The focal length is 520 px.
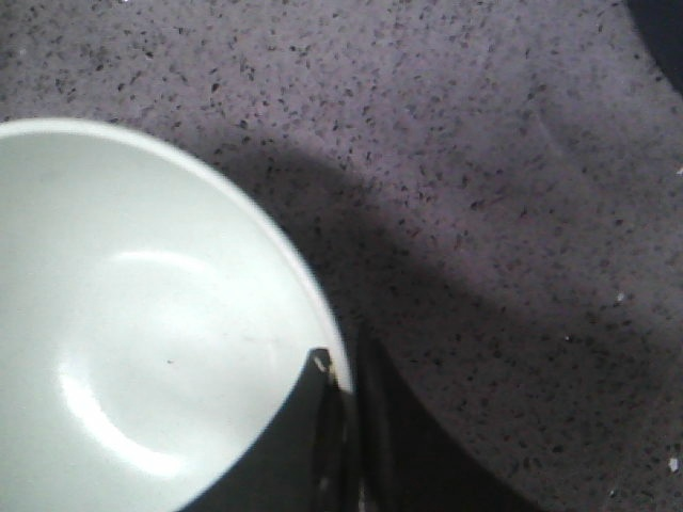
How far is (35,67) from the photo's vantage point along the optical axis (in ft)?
0.610

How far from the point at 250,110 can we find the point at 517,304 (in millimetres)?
109

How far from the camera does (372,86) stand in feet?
0.575

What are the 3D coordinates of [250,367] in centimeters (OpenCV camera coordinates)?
(-2.6, 3.6, 15.5)

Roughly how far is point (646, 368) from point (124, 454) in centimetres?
16.2

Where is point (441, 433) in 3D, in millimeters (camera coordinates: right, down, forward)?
(15, 28, 79)

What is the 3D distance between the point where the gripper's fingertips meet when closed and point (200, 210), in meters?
0.059

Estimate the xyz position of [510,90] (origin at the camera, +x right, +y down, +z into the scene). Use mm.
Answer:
(56, -50, 171)

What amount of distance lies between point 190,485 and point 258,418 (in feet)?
0.096

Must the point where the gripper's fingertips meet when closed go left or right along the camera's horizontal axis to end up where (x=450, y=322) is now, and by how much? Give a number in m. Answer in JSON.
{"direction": "right", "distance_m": 0.033}

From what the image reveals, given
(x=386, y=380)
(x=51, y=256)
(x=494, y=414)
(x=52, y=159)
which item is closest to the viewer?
(x=386, y=380)

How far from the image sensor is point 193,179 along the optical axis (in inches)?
4.90

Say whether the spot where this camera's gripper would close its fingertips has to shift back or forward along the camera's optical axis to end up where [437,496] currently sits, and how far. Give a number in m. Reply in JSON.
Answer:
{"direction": "back", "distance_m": 0.053}

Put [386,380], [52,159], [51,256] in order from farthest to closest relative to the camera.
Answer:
[51,256], [52,159], [386,380]

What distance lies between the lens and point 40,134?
0.113m

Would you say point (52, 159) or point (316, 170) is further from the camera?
point (316, 170)

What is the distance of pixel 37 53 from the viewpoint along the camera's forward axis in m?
0.186

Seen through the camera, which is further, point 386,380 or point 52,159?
point 52,159

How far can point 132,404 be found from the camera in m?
0.161

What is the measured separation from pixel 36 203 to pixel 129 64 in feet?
0.231

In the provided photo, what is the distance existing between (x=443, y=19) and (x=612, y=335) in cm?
11.5

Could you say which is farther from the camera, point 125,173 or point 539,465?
point 539,465

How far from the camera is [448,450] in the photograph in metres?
0.074

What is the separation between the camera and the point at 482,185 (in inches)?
6.73

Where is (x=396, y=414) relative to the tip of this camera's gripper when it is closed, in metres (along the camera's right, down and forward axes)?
(0.006, -0.005, -0.033)

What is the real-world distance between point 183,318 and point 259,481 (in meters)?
0.097

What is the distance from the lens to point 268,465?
71mm
